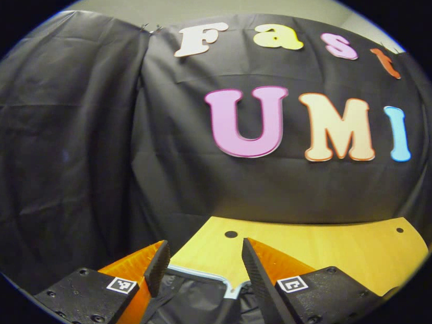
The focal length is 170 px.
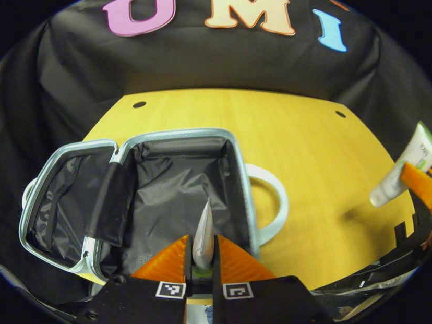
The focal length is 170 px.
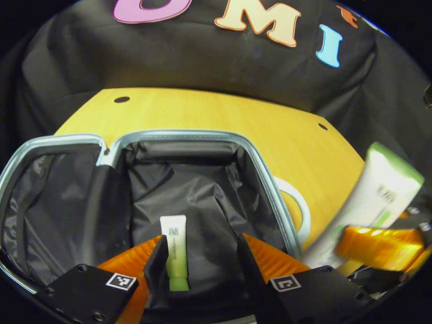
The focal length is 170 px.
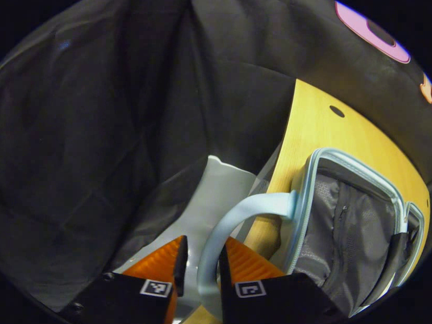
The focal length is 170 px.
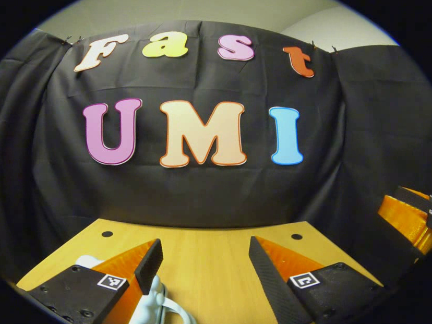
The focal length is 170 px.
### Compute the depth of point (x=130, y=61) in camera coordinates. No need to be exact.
539 mm

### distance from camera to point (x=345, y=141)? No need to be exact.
667 mm

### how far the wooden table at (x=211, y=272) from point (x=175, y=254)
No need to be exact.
157 mm

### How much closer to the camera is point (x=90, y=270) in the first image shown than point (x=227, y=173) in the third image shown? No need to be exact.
253 mm

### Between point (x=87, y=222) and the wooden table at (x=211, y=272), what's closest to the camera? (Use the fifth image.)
The wooden table at (x=211, y=272)

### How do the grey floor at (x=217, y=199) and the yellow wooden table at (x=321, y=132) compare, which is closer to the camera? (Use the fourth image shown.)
The yellow wooden table

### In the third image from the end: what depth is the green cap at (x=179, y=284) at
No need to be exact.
150 mm

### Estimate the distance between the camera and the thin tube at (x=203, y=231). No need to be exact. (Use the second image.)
107 mm

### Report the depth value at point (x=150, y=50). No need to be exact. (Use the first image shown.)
693 mm

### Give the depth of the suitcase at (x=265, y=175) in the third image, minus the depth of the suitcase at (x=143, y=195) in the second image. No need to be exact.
-54 mm

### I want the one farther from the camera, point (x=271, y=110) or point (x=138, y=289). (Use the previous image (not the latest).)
Point (x=271, y=110)

